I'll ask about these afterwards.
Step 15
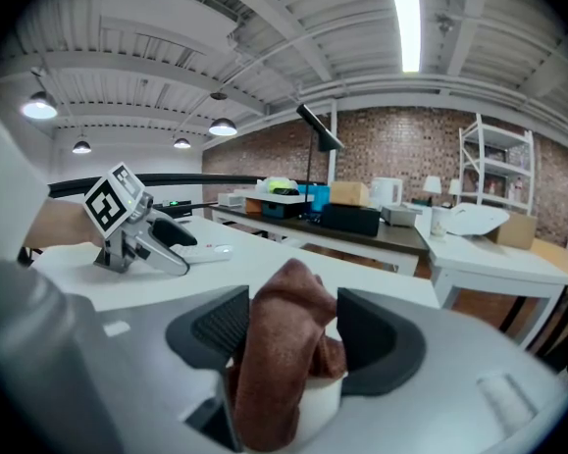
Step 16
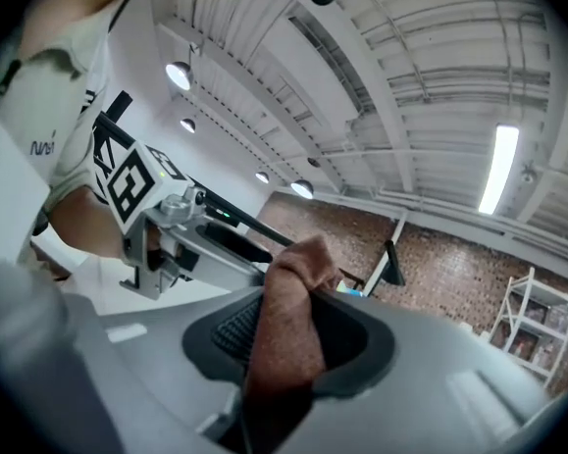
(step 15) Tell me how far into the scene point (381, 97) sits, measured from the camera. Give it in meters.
~1.66 metres
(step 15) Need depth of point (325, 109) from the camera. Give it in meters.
~2.29 metres
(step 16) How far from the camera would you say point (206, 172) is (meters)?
~5.04 metres
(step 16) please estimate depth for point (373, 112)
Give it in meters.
~1.48 metres
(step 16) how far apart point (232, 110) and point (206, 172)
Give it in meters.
~2.59 metres
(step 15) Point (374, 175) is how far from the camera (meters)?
~2.13 metres
